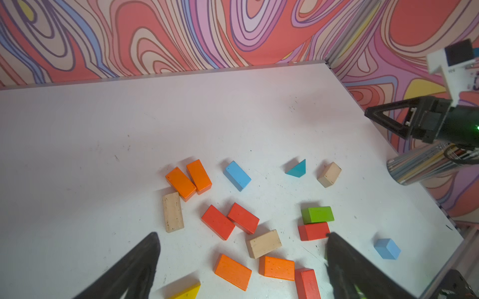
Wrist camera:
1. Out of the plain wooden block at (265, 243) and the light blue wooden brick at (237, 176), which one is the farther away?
the light blue wooden brick
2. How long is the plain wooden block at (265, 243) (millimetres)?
63 mm
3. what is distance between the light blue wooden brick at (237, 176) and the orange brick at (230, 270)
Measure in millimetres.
160 mm
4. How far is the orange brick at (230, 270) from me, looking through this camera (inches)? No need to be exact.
11 in
